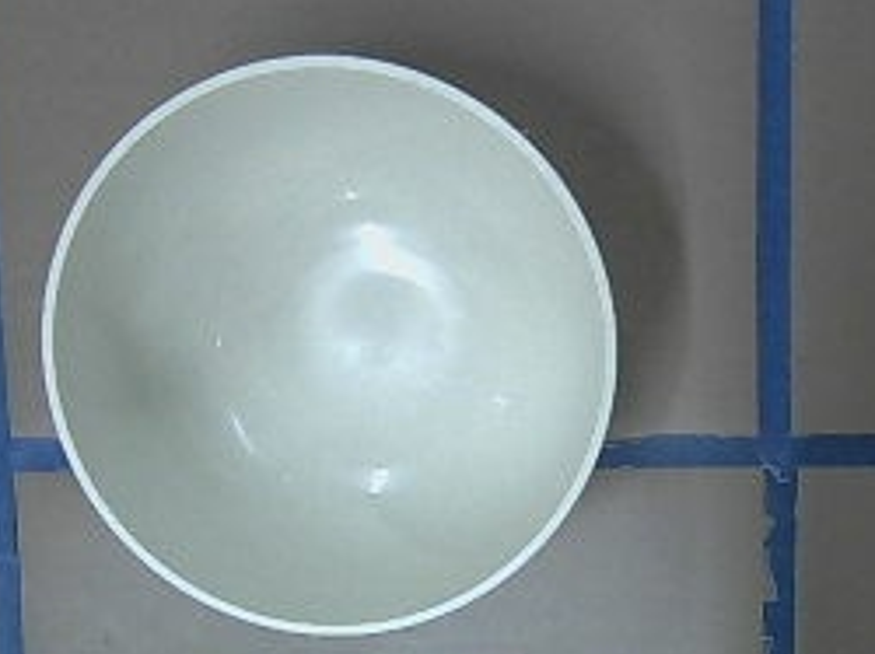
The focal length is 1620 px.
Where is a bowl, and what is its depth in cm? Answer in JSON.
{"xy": [334, 323], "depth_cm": 49.0}
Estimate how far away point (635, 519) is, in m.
0.501
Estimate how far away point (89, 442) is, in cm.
43.6
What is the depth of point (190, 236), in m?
0.457
